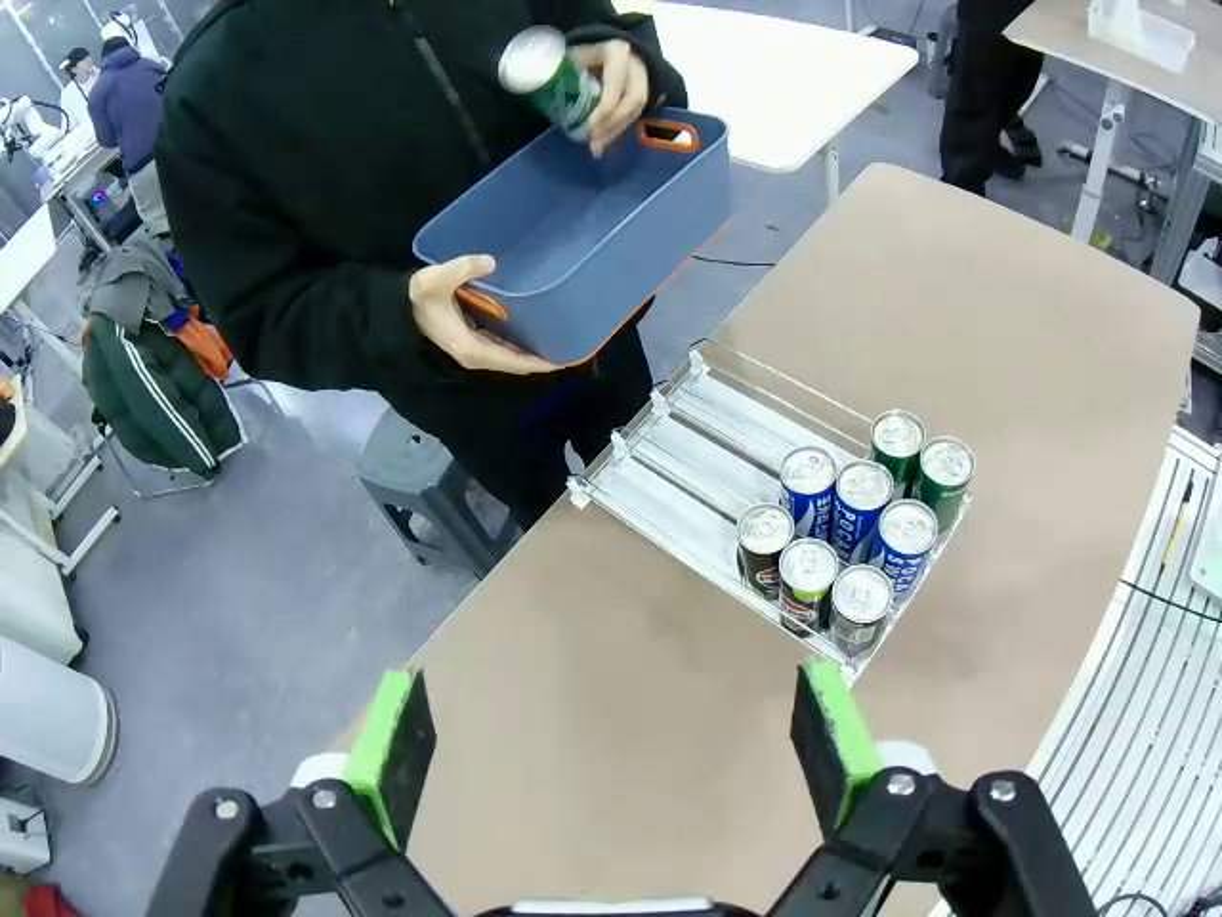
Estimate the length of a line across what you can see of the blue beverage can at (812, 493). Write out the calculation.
Real size ≈ 4.5 cm
Endpoints: (783, 493), (833, 493)
Apparent size = 833 − 783 = 50 px
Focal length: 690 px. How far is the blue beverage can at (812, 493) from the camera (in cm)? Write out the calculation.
Depth = focal length × real size / apparent size = 690 × 4.5 / 50 = 62.1 cm
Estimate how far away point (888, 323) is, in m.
0.834
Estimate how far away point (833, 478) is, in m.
0.589
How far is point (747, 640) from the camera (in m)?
0.670
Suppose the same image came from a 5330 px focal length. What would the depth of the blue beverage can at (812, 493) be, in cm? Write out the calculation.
Depth = focal length × real size / apparent size = 5330 × 4.5 / 50 = 479.7 cm
